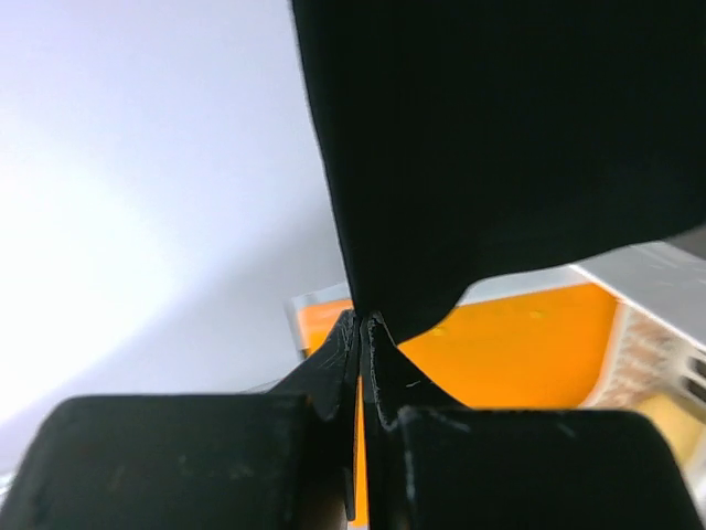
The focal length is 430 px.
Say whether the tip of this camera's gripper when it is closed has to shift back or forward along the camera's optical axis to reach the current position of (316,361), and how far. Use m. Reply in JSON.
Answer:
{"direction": "back", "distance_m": 0.051}

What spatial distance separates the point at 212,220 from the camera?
0.454 m

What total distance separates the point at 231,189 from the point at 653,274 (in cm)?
39.1

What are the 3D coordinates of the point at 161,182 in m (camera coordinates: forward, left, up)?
(0.418, 0.192, 0.081)

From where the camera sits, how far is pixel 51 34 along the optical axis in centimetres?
33.6

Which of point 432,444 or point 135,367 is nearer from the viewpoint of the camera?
point 432,444

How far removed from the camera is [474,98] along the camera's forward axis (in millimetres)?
171

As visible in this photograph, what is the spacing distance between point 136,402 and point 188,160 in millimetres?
425

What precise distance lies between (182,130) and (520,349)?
37.2cm

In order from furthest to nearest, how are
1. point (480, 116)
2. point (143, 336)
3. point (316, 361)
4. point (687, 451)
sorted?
1. point (143, 336)
2. point (687, 451)
3. point (480, 116)
4. point (316, 361)

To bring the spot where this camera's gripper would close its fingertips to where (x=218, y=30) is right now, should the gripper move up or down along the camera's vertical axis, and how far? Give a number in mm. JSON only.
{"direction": "up", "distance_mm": 224}

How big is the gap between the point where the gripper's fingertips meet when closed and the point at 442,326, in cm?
23.6

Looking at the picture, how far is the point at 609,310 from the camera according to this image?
0.375 metres

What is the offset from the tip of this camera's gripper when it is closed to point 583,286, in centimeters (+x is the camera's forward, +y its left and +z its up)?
(21.7, -19.1, 0.1)

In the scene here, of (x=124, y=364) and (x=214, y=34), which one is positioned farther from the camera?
(x=124, y=364)

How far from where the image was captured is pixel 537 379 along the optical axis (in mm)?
403

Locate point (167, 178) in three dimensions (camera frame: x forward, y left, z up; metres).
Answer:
(0.418, 0.187, 0.085)

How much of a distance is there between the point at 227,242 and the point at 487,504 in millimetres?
470

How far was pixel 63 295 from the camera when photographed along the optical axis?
0.439 metres

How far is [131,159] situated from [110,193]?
4.0cm

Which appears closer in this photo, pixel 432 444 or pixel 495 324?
pixel 432 444

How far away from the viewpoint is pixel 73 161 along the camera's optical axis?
38.3 centimetres

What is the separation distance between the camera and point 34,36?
1.094 ft

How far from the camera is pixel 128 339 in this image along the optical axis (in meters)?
0.488

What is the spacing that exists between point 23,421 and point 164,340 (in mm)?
184

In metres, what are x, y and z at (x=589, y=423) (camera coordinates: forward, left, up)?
(0.033, -0.018, -0.012)

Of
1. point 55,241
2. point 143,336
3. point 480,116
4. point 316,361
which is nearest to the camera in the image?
point 316,361
